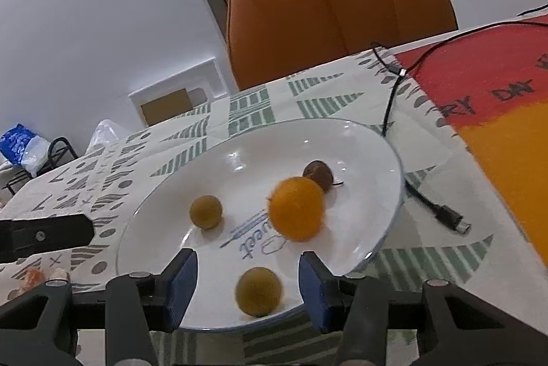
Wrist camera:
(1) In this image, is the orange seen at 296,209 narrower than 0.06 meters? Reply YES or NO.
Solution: YES
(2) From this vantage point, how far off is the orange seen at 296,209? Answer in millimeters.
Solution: 228 millimeters
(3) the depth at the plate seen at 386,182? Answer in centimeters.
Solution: 22.6 centimeters
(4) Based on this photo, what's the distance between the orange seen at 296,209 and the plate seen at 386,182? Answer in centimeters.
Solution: 5.9 centimeters
